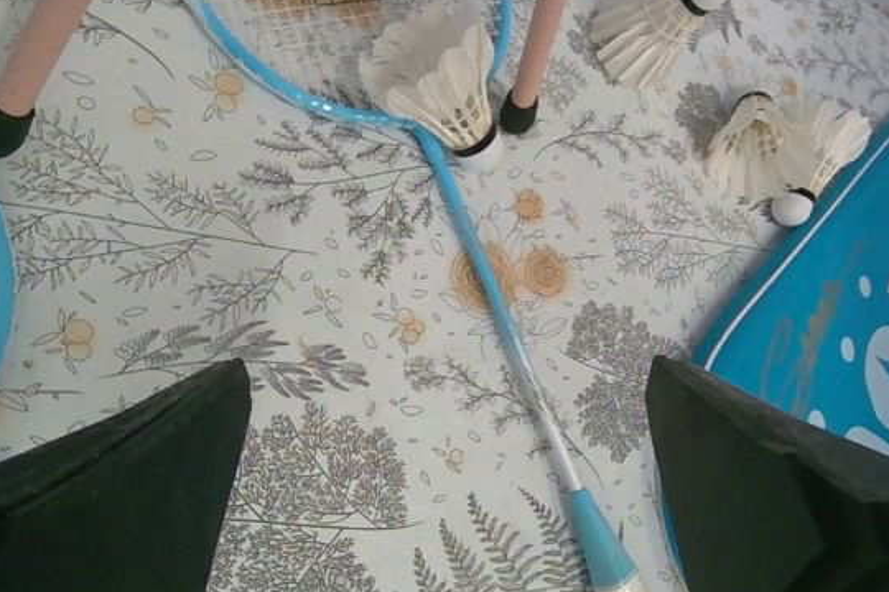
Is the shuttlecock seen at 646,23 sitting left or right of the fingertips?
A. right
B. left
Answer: A. right
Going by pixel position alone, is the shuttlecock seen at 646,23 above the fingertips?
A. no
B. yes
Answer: B. yes
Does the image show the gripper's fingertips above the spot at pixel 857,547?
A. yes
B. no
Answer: A. yes
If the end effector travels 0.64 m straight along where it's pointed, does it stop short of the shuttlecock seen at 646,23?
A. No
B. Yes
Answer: A. No
